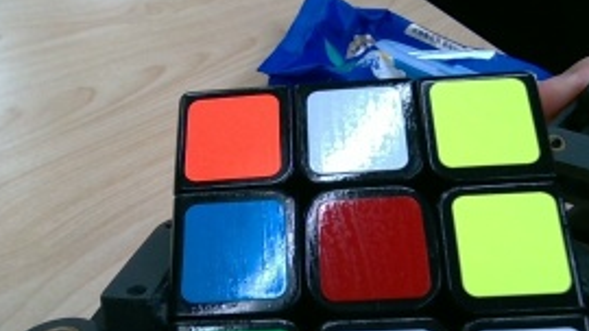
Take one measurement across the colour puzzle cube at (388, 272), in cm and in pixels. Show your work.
Physical span: about 6.1 cm
Endpoints: (171, 272), (577, 272)
Apparent span = 577 - 171 = 406 px
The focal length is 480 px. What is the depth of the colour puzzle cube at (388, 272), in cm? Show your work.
Distance from the camera = focal length * physical span / apparent span = 480 * 6.1 / 406 = 7.2 cm
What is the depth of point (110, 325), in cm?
7.6
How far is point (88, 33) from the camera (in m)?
0.298
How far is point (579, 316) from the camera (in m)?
0.068
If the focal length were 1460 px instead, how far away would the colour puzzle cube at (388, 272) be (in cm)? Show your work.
Distance from the camera = focal length * physical span / apparent span = 1460 * 6.1 / 406 = 21.9 cm
